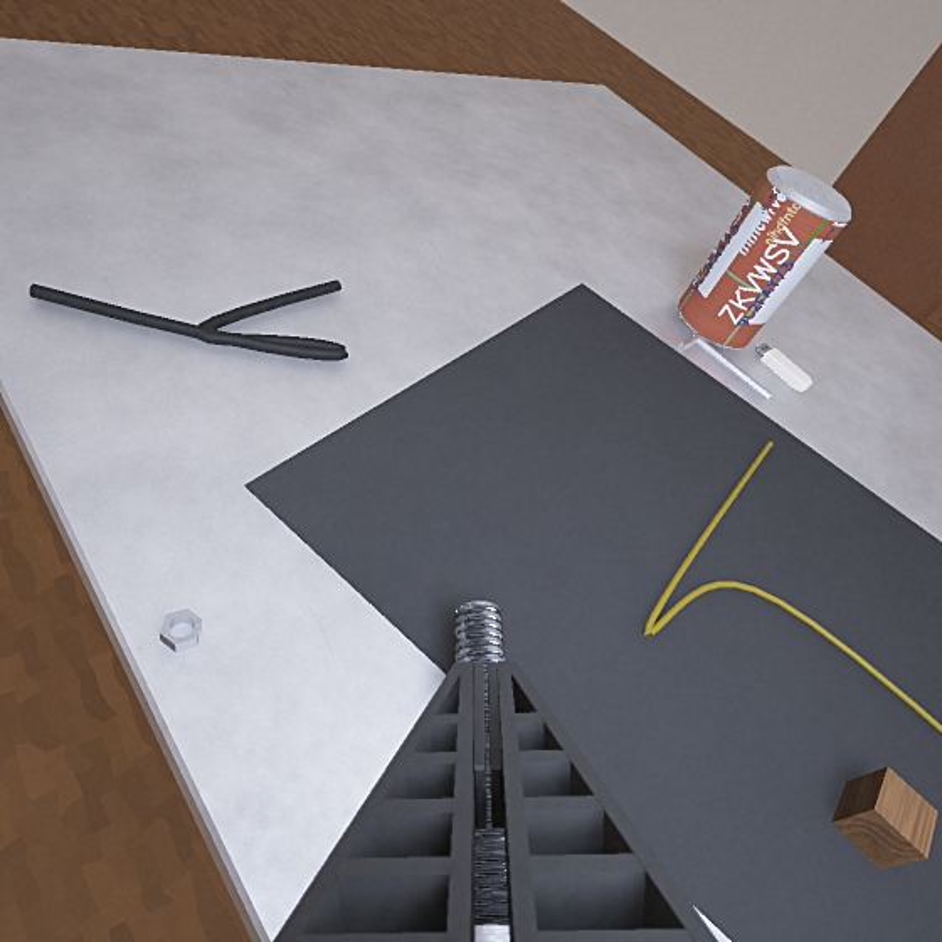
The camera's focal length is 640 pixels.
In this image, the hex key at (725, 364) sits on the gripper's right.
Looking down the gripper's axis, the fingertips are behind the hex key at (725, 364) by 38 cm.
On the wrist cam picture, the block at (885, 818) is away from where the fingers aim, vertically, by 12 cm down.
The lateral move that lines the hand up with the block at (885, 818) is 16 cm to the right.
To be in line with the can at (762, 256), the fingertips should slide 20 cm to the right.
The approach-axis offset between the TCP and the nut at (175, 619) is 10 cm.
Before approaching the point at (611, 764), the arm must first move 5 cm to the right and 10 cm down.
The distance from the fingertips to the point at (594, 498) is 23 cm.
